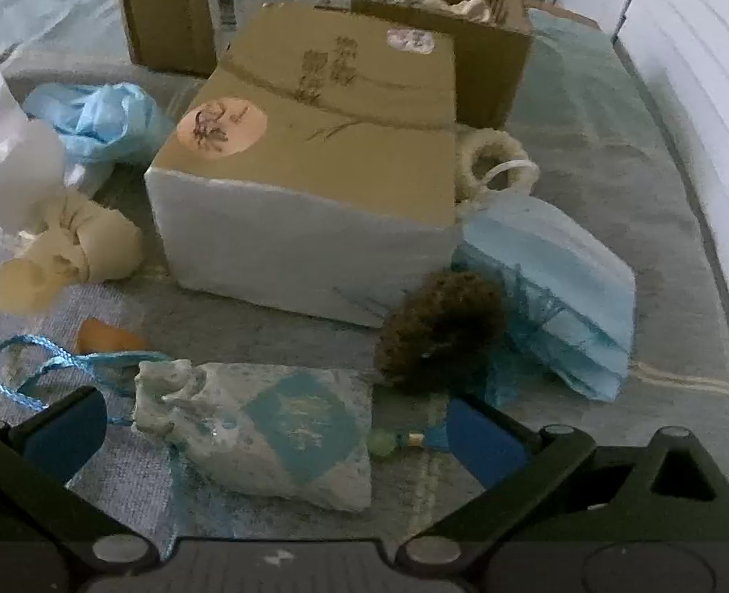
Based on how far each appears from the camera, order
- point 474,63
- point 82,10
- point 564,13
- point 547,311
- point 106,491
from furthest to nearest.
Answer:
point 564,13 → point 82,10 → point 474,63 → point 547,311 → point 106,491

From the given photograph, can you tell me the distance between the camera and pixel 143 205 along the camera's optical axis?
209 mm

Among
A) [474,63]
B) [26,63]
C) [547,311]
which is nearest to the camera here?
[547,311]

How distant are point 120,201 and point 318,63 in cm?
10.3

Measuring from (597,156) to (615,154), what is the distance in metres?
0.015

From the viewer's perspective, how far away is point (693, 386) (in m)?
0.199

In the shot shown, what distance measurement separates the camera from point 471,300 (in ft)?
0.515

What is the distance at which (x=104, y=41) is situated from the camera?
0.298 metres

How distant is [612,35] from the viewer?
1.465 ft

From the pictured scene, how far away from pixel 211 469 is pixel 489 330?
92mm

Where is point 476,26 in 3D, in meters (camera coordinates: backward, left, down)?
(-0.226, -0.057, -0.126)

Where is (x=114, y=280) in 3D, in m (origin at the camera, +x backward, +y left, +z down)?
(-0.189, 0.096, -0.006)

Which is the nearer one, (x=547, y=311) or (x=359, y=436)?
(x=359, y=436)

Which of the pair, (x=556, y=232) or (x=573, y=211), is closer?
(x=556, y=232)

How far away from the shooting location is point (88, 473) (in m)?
0.147

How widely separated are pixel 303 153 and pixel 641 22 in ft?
1.349

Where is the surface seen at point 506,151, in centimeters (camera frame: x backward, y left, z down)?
(-24.3, -6.9, -6.8)

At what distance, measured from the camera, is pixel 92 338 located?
0.533ft

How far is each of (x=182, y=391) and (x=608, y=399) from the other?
5.84 inches

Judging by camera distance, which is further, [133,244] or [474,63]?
[474,63]

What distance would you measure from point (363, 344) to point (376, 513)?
6.1cm

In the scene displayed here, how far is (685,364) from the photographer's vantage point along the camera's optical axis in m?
0.205

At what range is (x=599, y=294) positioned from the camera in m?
0.185
